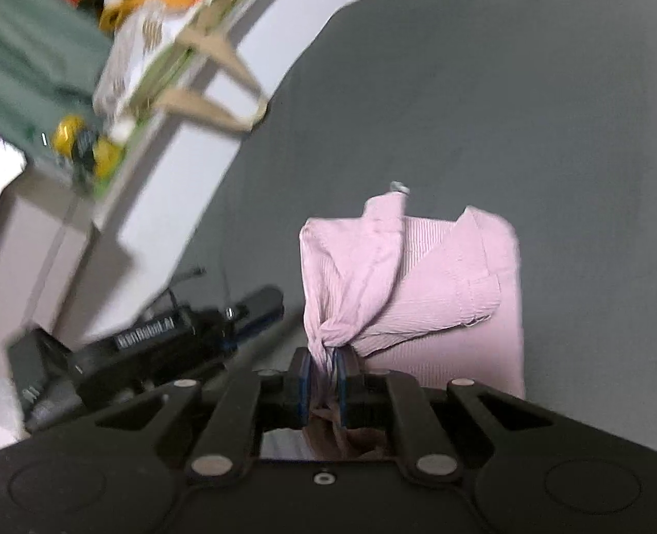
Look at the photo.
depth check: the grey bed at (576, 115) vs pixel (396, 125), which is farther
Pixel (396, 125)
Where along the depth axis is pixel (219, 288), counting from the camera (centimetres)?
46.4 centimetres
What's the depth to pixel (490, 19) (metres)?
0.342 metres
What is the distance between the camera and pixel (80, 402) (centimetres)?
16.1 centimetres
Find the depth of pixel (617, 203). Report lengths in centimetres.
19.5 centimetres
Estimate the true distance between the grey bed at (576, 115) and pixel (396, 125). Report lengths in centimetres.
18.4 centimetres
